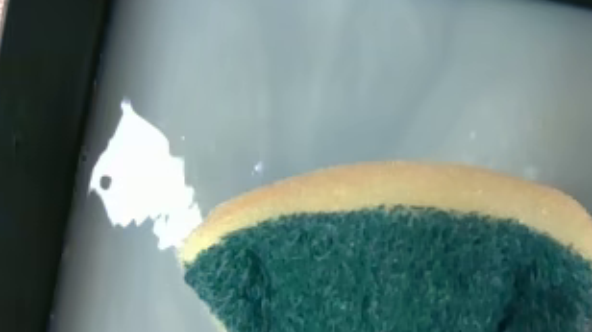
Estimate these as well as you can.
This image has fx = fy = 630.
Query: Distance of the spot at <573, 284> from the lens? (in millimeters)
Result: 70 mm
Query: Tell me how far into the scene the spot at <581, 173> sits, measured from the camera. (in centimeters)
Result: 18 cm
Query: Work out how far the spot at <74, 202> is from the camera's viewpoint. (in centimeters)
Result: 21 cm
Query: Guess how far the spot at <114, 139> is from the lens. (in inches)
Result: 8 in
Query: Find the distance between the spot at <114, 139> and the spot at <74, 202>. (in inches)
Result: 1 in
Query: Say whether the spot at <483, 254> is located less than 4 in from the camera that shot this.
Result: yes
